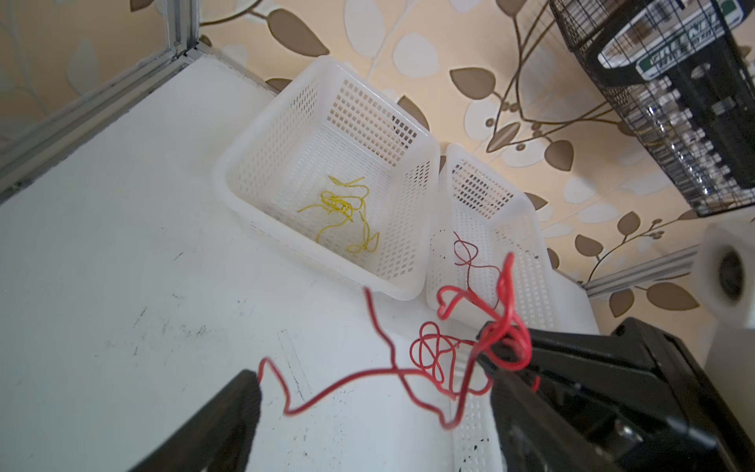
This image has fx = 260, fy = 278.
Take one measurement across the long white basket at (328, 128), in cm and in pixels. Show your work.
True size ~ 26.7 cm
Opposite edges: (258, 115), (428, 250)
Apparent size = sqrt((428 - 258)**2 + (250 - 115)**2) = 217 px
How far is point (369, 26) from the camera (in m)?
0.431
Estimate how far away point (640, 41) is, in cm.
28.0
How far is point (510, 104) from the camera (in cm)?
48.5
